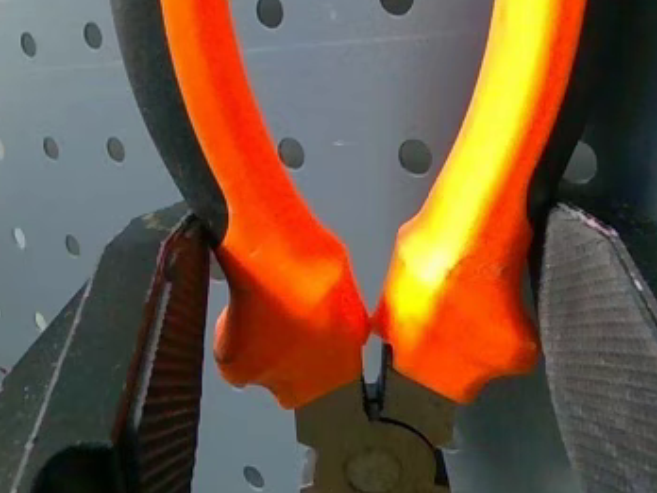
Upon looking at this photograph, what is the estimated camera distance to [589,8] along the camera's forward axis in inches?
3.12

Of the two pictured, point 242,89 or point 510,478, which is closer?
point 242,89

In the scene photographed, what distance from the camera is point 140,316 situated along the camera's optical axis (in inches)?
2.78

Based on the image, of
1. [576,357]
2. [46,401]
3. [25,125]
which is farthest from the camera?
[25,125]

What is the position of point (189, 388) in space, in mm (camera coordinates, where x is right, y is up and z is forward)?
(-15, -15, 82)

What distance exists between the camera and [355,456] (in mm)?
102

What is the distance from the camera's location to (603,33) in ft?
0.266

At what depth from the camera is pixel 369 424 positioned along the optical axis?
0.099m

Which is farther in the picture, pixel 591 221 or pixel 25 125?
pixel 25 125

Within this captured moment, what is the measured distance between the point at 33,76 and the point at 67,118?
0.046ft

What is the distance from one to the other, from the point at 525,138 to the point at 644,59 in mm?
21

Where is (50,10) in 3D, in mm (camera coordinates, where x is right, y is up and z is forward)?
(-60, 51, 154)

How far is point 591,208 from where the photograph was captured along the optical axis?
8.5 centimetres

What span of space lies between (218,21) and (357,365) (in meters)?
0.046

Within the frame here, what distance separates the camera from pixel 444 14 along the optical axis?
0.339ft

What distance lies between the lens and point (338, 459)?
10.3 cm

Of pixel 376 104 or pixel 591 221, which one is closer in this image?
pixel 591 221

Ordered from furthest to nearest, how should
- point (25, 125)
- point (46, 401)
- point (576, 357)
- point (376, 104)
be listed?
point (25, 125) > point (376, 104) > point (576, 357) > point (46, 401)

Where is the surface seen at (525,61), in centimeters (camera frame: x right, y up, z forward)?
(2.1, 2.0, 7.9)

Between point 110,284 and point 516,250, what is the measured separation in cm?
4.6

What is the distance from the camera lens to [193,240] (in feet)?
0.279

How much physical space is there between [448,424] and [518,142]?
3.9 centimetres

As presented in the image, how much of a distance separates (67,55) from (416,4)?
0.085 m
